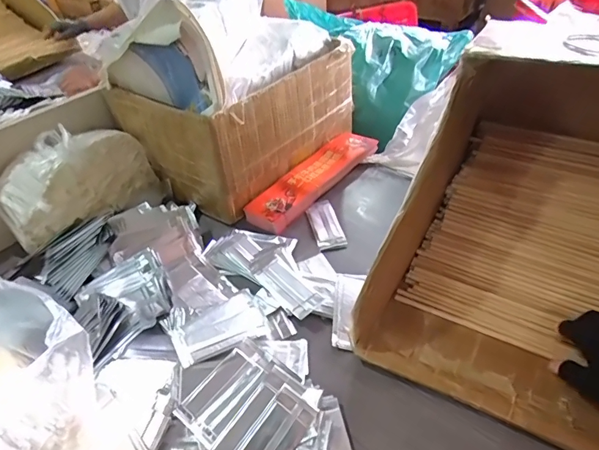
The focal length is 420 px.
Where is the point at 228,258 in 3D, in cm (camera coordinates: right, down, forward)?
(-11.3, 5.3, 68.0)

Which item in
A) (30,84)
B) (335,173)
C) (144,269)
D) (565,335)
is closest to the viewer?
(565,335)

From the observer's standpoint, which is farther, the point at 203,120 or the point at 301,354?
the point at 203,120

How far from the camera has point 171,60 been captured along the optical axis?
66.9 cm

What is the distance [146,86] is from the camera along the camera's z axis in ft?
2.42

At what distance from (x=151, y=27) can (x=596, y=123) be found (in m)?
0.71

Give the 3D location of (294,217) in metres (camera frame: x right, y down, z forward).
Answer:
(-0.009, -0.013, 0.748)

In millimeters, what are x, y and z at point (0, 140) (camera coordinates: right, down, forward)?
(-493, -140, 699)

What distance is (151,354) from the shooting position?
55.3cm

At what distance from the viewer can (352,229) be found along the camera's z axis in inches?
29.19

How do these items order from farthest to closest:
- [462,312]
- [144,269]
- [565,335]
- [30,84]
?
[30,84], [144,269], [462,312], [565,335]

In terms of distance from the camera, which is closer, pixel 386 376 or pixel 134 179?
pixel 386 376

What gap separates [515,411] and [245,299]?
366 mm

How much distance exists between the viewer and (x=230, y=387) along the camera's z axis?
1.679 ft

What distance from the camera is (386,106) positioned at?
1.06 metres

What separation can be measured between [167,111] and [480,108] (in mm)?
517

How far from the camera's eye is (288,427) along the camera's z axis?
1.543ft

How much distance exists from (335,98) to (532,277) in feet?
1.69

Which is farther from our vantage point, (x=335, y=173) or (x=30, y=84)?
(x=30, y=84)

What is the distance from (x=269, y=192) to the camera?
2.636 ft

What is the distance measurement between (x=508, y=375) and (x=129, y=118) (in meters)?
0.72

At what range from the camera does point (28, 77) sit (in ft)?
4.88

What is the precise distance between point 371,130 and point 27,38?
4.708ft
